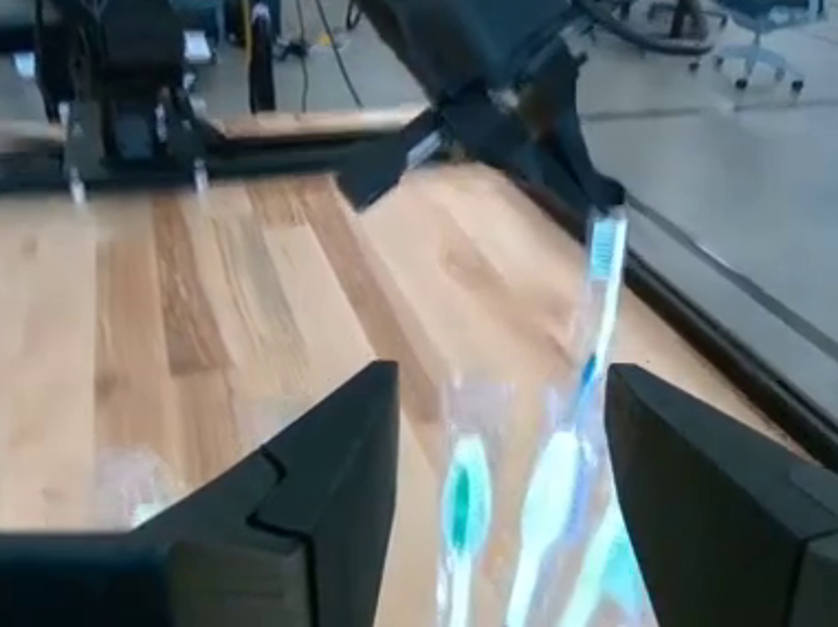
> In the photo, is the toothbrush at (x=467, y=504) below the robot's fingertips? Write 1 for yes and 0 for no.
1
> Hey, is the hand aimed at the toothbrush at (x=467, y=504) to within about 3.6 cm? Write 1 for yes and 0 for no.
0
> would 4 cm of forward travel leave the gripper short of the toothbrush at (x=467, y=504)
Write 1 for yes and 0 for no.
1
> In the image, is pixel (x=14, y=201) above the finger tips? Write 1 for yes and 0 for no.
1
